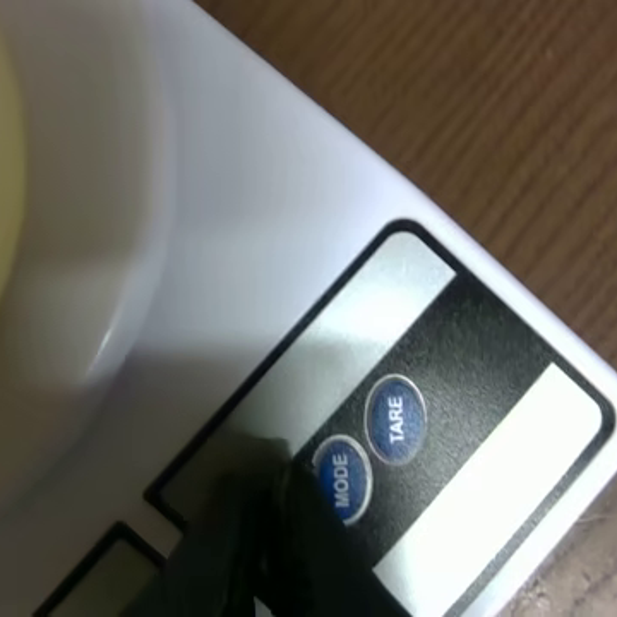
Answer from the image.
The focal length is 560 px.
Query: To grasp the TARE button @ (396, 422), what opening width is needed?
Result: 1 centimetre
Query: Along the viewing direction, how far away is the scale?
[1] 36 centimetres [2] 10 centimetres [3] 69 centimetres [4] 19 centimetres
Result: 2
